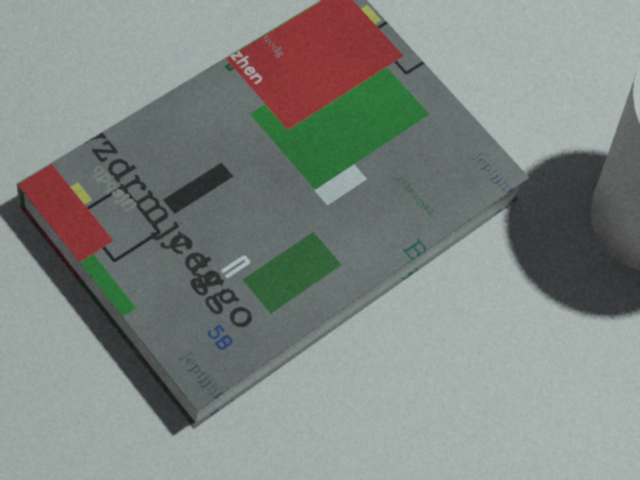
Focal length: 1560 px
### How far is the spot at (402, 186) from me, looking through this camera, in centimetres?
74.2 centimeters or so.

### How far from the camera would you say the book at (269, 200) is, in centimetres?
About 72.9 centimeters from the camera.

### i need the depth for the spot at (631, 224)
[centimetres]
Estimated at 73.0 centimeters.

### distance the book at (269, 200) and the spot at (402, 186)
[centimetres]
About 6.4 centimeters.

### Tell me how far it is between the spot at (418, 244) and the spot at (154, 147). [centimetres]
Best guess: 13.2 centimeters.

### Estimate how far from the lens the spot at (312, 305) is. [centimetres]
I'd say 70.9 centimeters.

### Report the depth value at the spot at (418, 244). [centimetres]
Close to 73.0 centimeters.

